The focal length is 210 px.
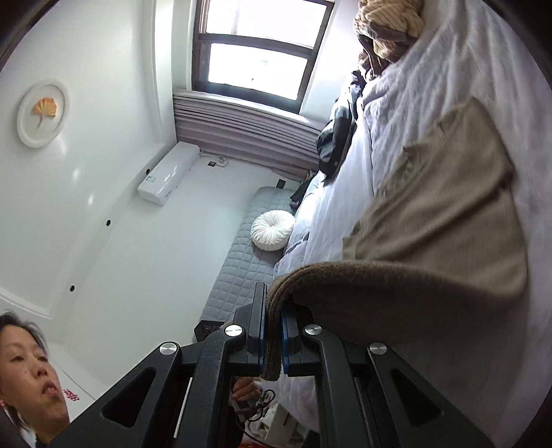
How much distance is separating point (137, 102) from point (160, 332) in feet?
6.790

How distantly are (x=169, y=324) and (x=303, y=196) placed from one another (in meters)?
1.512

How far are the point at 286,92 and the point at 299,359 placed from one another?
2.255 m

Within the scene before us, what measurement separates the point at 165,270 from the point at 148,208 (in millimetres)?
702

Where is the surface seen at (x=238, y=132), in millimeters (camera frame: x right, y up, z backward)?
(-355, 1082, -2056)

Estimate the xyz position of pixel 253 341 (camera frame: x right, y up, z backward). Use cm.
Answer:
(-0.7, -4.2, -7.4)

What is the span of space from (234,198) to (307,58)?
1596mm

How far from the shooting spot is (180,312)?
4.788 ft

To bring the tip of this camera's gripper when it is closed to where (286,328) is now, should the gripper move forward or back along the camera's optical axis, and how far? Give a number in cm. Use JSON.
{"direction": "back", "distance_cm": 5.0}

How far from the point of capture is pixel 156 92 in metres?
1.487

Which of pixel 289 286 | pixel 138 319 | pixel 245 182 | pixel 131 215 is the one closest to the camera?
pixel 289 286

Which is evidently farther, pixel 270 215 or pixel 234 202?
pixel 234 202

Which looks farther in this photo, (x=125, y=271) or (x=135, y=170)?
(x=135, y=170)

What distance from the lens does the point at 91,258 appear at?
141.5 centimetres

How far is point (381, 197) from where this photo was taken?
1.364 ft

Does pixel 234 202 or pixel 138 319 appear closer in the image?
pixel 138 319

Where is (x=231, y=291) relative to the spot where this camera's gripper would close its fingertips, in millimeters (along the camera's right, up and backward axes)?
(-285, -378, -1321)

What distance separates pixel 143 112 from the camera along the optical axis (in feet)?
5.184

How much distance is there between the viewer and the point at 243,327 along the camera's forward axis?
0.263ft

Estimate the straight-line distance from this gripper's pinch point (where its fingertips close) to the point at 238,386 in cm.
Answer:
31.1

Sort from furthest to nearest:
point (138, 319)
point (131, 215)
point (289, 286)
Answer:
1. point (131, 215)
2. point (138, 319)
3. point (289, 286)

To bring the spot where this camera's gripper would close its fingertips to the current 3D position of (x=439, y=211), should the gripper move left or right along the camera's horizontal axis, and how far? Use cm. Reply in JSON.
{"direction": "right", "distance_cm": 23.1}

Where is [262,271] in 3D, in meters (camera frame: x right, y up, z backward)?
(-0.063, -0.273, -1.525)

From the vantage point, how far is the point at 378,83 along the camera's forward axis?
52.0 cm

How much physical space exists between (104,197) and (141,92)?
1.074 metres

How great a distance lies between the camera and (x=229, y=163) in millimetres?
2389

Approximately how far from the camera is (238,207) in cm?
208.8
